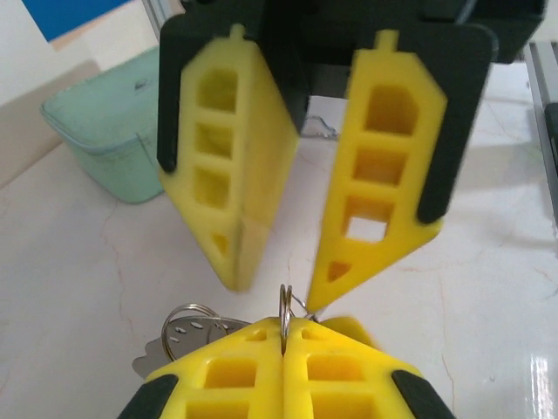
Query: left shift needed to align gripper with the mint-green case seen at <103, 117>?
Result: Yes
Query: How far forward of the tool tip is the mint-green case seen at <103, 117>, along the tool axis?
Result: 14.2 inches
